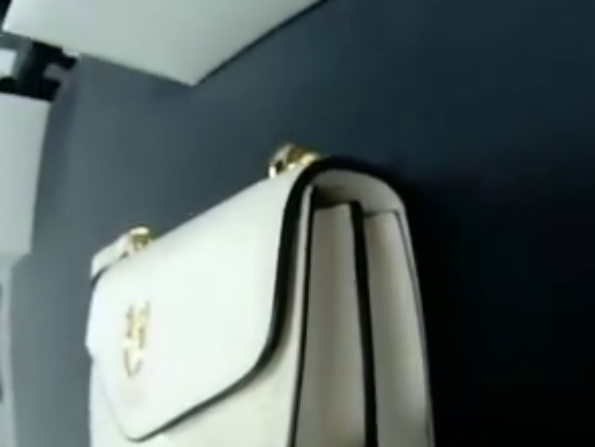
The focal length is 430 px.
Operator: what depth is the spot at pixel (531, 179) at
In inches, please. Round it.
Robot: 5 inches
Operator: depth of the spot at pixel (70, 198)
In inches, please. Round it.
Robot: 20 inches
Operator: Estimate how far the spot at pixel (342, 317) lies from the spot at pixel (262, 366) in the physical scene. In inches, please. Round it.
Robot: 1 inch
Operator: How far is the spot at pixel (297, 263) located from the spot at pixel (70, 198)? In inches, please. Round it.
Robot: 19 inches
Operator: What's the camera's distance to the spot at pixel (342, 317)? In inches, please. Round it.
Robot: 5 inches
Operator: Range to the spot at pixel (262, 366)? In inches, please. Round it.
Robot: 5 inches
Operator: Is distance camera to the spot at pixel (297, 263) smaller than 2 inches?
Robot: no
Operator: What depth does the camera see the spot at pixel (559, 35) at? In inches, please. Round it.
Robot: 5 inches
